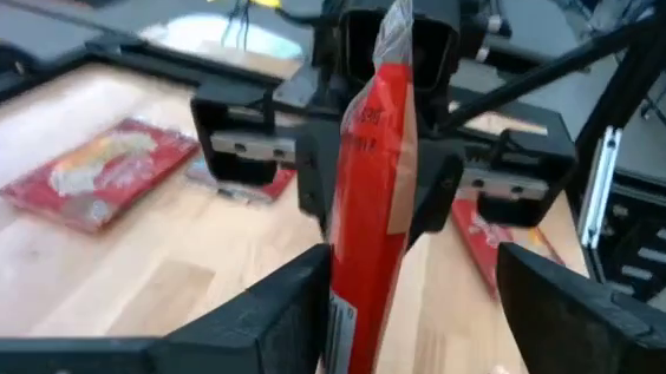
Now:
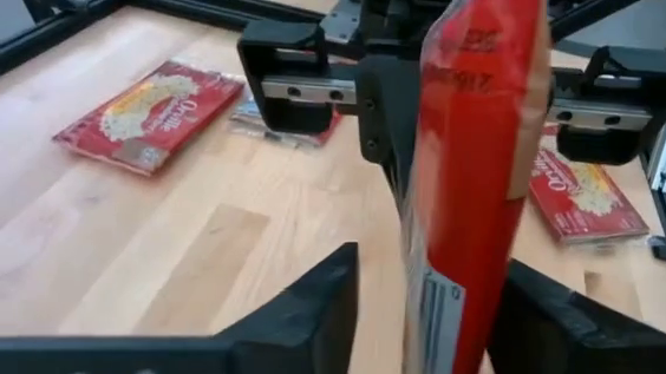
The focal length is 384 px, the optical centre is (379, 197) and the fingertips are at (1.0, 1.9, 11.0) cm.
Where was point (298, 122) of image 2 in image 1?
[242, 175]
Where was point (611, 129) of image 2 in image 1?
[517, 197]
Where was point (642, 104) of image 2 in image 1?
[540, 178]
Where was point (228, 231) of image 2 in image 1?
[172, 286]
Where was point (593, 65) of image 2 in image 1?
[499, 143]
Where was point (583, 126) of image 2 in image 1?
[495, 193]
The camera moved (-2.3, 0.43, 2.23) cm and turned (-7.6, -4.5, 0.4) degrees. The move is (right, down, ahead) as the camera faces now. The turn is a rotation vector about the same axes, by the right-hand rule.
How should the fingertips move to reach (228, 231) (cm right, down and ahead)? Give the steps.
In image 1: (172, 286)
Lens distortion: small, but the shift is too small to rely on once the turn is undone
Estimated depth ≈ 32.1 cm
Right of the camera = (x − centre x) × depth ÷ focal length = (228 − 379) × 32.1 ÷ 384 = -12.6 cm
Down from the camera = (y − centre y) × depth ÷ focal length = (231 − 197) × 32.1 ÷ 384 = 2.8 cm
Offset = (right, down, depth) − fingertips = (-12.6, 2.8, 32.1) − (1.0, 1.9, 11.0) = (-13.6, 0.9, 21.1) cm
Between the fingers? no
